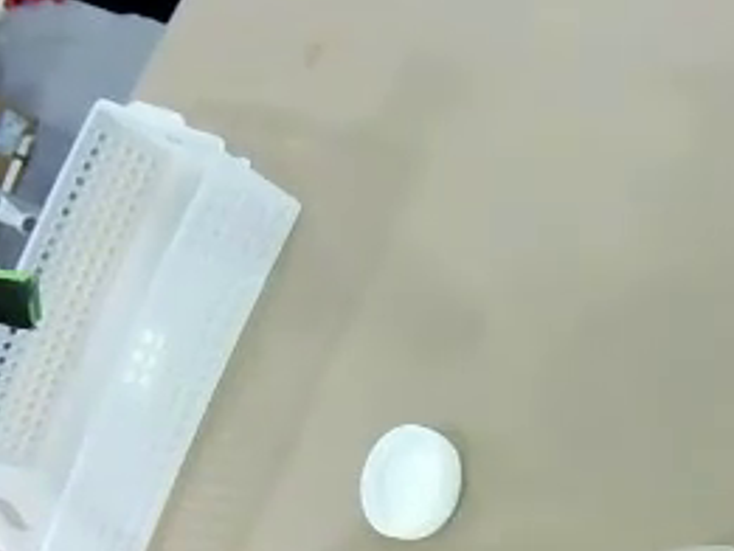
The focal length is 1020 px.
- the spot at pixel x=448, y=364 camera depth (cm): 49
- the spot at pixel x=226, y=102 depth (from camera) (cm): 75
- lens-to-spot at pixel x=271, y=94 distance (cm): 71
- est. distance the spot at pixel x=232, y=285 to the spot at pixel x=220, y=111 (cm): 20
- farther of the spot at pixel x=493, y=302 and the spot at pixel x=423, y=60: spot at pixel x=423, y=60
